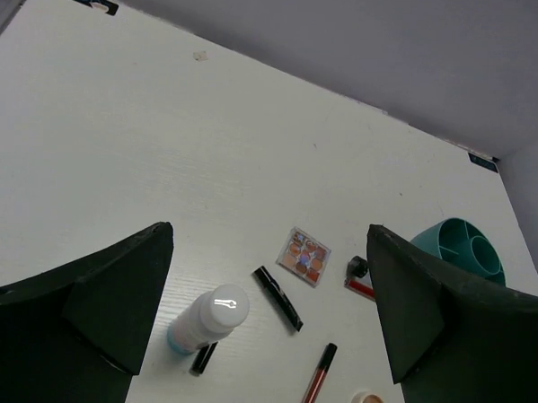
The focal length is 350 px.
How far is it from the fingertips to the palette seen at [304, 255] in cm? Format: JSON
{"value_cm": 39.2}

What side-to-side motion aligns the claw with the black squeeze tube seen at [262, 275] in cm? Format: JSON Positive means right.
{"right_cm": -2.0}

What's the distance from my viewpoint to the black squeeze tube seen at [262, 275] in cm? Format: JSON
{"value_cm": 47.6}

